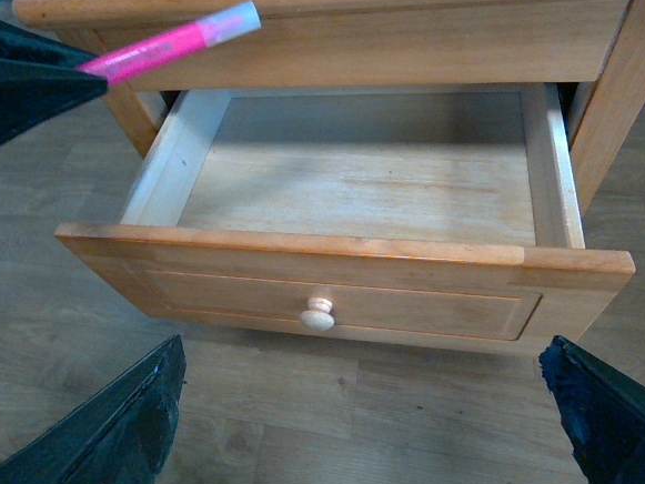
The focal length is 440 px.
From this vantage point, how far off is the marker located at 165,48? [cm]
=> 21.8 cm
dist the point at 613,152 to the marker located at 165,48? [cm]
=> 34.8 cm
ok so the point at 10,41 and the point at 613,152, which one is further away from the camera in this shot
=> the point at 613,152
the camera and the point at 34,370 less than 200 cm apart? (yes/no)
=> yes
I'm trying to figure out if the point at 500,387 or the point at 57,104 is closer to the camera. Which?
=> the point at 57,104
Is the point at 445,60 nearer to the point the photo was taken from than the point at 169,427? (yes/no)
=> no
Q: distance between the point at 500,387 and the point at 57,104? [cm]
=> 59.2 cm
